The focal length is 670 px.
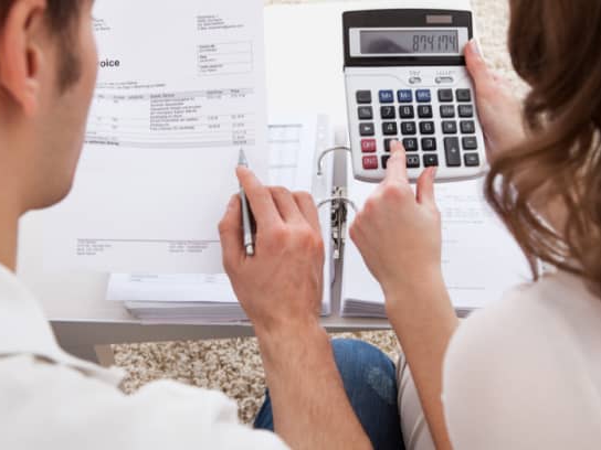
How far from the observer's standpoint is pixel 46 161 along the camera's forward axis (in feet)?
1.36

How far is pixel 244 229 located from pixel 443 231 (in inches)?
7.3

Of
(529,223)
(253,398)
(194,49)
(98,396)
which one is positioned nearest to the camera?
(98,396)

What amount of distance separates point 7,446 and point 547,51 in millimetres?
336

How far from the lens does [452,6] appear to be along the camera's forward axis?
73 cm

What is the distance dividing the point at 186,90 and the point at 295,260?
0.58 feet

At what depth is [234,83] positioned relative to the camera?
22.6 inches

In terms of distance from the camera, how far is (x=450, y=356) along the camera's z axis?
37 cm

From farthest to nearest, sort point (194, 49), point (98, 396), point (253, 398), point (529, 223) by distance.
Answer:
1. point (253, 398)
2. point (194, 49)
3. point (529, 223)
4. point (98, 396)

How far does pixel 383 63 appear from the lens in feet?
2.06

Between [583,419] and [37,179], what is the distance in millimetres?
334

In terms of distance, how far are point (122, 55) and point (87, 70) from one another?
18cm

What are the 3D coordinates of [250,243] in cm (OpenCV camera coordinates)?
(-4, 1, 54)

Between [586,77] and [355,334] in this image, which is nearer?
[586,77]

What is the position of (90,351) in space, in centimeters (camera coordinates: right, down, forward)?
(-23, 14, 73)

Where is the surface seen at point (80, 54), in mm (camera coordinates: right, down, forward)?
(-131, -101, 402)

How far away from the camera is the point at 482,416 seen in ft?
1.19

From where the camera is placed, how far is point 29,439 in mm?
294

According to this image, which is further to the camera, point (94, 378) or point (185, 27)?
point (185, 27)

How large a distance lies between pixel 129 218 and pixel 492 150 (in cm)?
33

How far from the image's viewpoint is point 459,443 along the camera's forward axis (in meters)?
0.39

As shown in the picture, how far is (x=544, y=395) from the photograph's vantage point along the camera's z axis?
335 mm

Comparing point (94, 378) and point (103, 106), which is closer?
point (94, 378)
